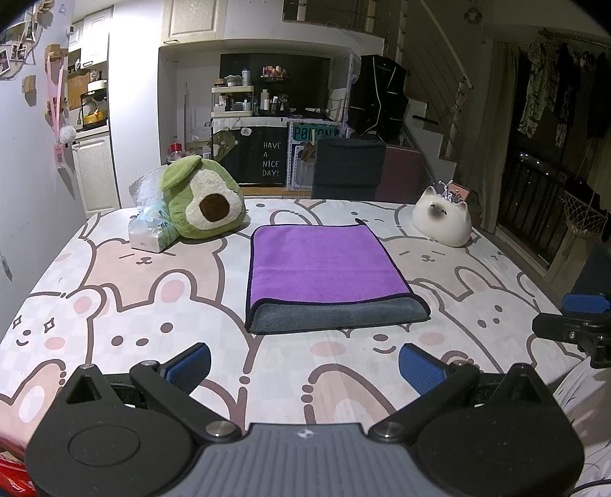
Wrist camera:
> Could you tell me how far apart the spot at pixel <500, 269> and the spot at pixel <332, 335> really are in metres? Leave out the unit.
0.510
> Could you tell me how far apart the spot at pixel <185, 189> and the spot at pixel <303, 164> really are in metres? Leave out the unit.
1.757
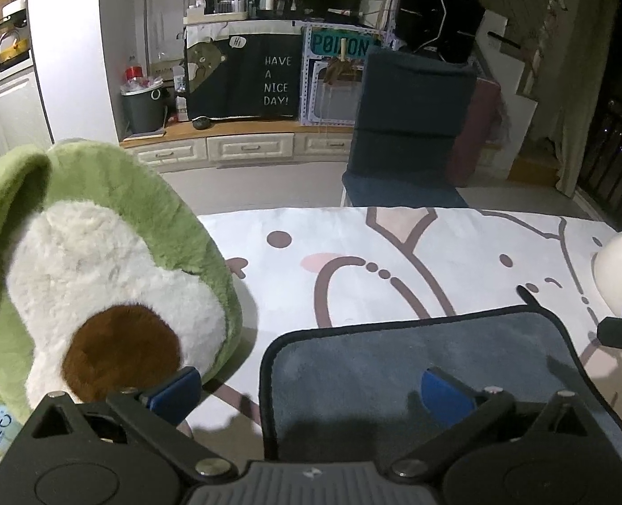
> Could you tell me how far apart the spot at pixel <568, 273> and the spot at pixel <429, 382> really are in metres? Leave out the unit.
0.354
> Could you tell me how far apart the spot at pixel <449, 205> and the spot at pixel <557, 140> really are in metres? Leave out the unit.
2.174
